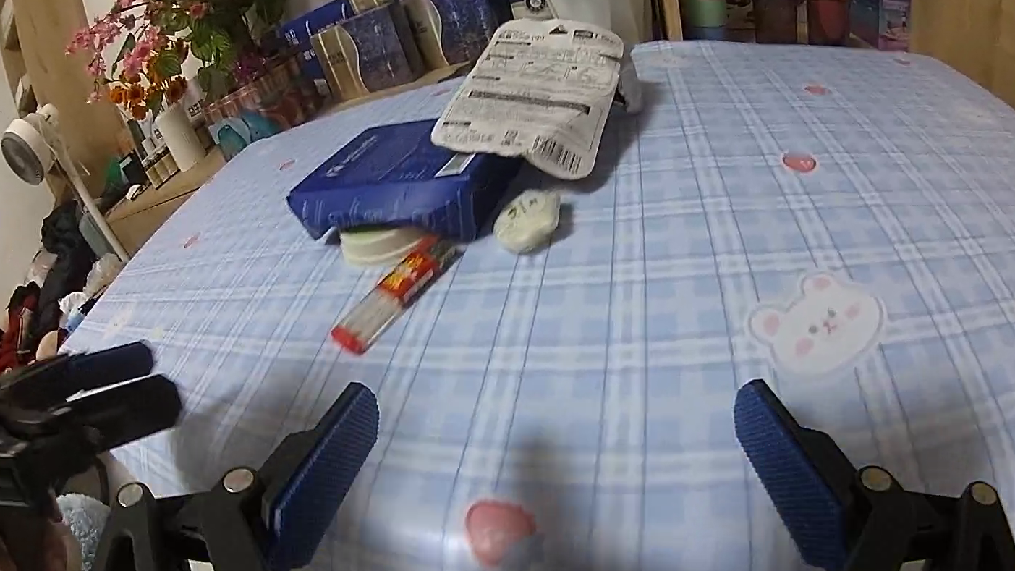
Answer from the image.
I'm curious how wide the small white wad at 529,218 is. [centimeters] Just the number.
4.4
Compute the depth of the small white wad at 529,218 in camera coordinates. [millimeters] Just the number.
241
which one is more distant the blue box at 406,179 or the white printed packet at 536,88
white printed packet
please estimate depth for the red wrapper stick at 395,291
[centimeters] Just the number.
22.5
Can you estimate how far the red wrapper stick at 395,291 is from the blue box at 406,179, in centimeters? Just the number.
7.1
